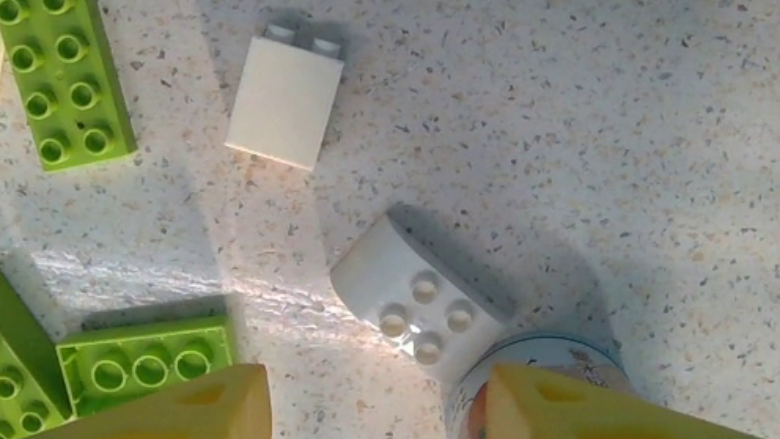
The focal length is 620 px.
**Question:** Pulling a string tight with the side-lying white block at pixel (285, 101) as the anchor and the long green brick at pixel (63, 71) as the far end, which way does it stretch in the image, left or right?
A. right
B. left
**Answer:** B.

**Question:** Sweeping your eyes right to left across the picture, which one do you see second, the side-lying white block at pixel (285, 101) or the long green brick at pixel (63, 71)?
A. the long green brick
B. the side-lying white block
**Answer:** A.

